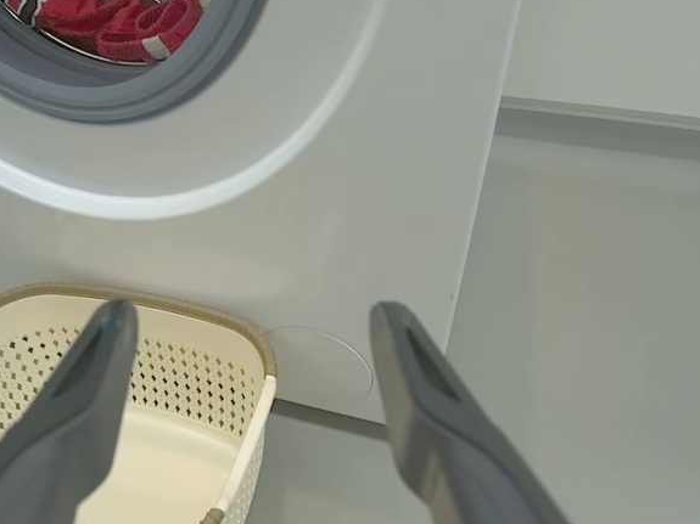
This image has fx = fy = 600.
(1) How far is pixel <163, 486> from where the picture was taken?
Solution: It's 19.1 in away.
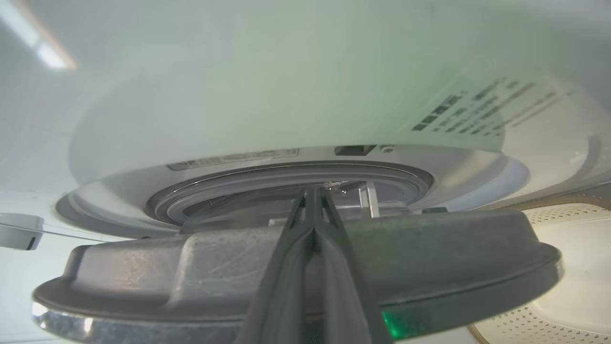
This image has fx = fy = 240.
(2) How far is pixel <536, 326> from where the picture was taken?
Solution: It's 14.2 in away.
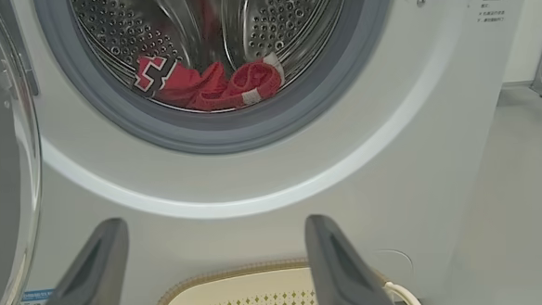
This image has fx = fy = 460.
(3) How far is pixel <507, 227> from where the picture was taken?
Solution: It's 35.2 in away.
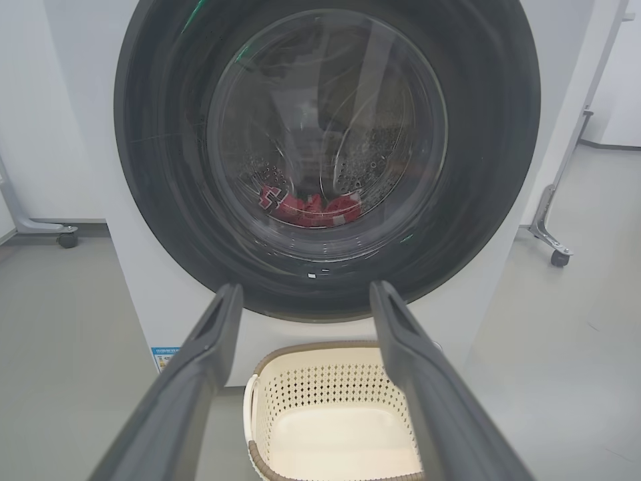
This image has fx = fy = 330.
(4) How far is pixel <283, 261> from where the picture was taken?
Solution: It's 17.3 in away.
